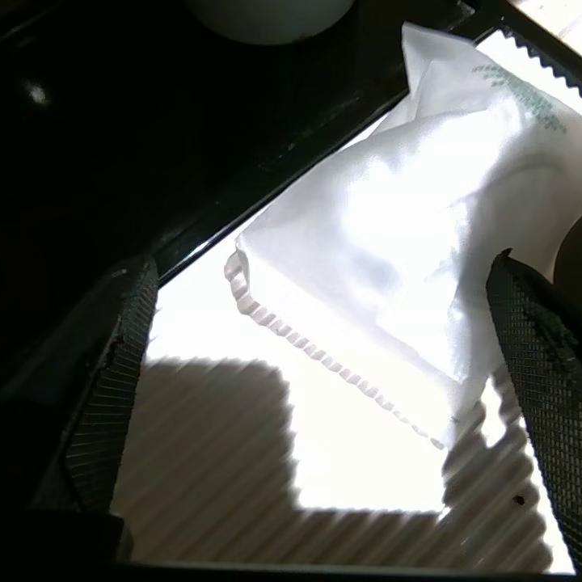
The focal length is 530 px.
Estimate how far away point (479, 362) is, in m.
0.122
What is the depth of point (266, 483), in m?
0.118
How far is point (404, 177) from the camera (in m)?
0.124
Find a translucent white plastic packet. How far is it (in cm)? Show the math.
Pixel: (470, 180)
Edges: (328, 366), (516, 77)
Size in the image = sqrt((516 - 328)^2 + (366 - 77)^2) = 345 px
Physical size ≈ 8.6 cm
Depth = focal length * physical size / size in the image = 530 * 8.6 / 345 = 13.2 cm
